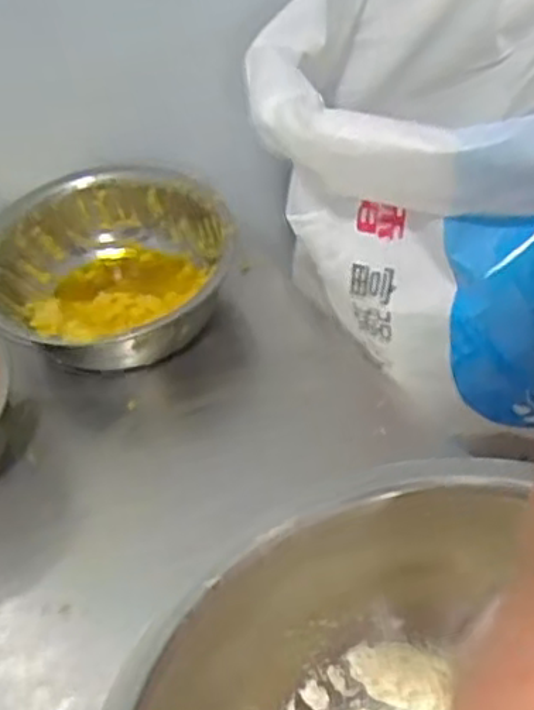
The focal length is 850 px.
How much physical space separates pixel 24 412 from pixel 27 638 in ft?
0.673

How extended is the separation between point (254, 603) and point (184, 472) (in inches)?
7.68

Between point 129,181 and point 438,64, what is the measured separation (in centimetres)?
28.4

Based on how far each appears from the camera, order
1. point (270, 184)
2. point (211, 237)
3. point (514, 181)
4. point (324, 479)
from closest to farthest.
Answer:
point (514, 181), point (324, 479), point (211, 237), point (270, 184)

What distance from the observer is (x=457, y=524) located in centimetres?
46.1

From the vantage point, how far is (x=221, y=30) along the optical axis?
2.545 ft

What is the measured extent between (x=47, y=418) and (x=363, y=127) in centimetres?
33.0

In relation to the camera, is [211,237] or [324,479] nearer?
[324,479]

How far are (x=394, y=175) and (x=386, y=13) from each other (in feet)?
0.813

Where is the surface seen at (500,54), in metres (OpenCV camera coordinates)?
(0.204, -0.254, 0.759)

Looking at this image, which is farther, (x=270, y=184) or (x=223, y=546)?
(x=270, y=184)

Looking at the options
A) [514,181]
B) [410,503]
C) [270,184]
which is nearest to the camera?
[410,503]

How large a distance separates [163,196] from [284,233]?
216 millimetres

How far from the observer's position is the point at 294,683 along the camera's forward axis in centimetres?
48.4

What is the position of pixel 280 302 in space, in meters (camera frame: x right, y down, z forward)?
(0.014, -0.042, 0.749)

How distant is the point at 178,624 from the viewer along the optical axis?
432 mm

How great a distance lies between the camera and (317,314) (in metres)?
0.735

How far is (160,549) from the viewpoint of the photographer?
0.590 meters

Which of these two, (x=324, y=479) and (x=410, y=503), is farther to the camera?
(x=324, y=479)

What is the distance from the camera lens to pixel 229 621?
0.452m

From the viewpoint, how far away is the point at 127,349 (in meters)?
0.660

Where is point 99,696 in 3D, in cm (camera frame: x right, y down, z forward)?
(-10.4, 21.3, 51.9)

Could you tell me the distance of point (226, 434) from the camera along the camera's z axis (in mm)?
655
